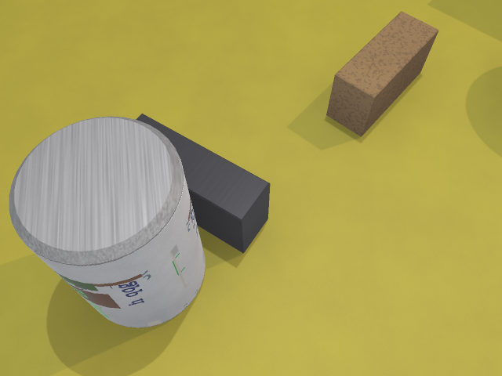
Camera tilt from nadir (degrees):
30
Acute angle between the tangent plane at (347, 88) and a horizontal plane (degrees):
90
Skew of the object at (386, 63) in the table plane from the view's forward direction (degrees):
42
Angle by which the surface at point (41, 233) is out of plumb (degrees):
90
